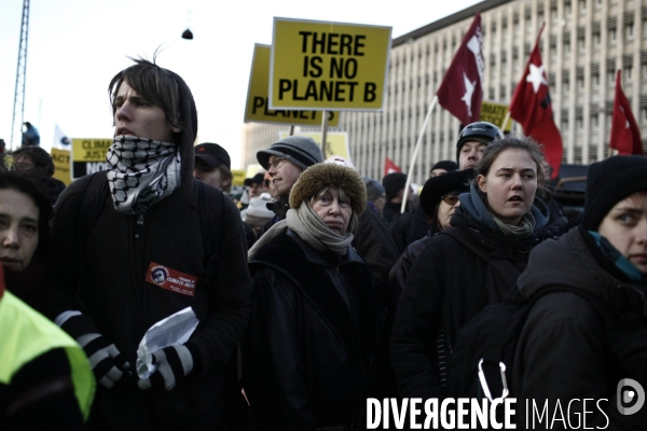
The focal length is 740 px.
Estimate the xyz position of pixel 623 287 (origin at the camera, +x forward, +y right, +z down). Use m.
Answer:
(2.09, 0.85, 0.20)

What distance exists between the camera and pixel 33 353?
1.26m

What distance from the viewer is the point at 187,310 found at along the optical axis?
2.63 meters

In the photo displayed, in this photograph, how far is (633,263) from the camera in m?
2.15

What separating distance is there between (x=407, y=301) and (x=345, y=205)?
71 cm

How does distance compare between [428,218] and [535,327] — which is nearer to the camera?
[535,327]

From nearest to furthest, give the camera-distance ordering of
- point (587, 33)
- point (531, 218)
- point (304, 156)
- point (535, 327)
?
point (535, 327) < point (531, 218) < point (304, 156) < point (587, 33)

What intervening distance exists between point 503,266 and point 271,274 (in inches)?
40.2

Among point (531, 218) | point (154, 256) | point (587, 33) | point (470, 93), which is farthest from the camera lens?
point (587, 33)

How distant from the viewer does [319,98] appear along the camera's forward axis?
627 centimetres

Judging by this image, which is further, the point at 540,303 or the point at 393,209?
the point at 393,209

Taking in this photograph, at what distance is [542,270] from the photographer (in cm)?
221

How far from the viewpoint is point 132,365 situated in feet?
8.41

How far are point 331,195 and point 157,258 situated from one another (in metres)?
1.24

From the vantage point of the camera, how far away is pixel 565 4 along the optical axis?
222ft

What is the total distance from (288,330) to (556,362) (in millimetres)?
1410

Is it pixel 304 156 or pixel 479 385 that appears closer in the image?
pixel 479 385

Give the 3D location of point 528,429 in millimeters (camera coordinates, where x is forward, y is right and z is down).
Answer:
(2115, 590, 615)

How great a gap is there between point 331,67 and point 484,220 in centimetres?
344

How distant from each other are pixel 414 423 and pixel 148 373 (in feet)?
3.90

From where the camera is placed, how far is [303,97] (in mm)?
6277

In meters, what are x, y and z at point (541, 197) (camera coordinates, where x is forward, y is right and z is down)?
(3.77, 1.12, -0.09)

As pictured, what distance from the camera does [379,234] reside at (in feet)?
14.2
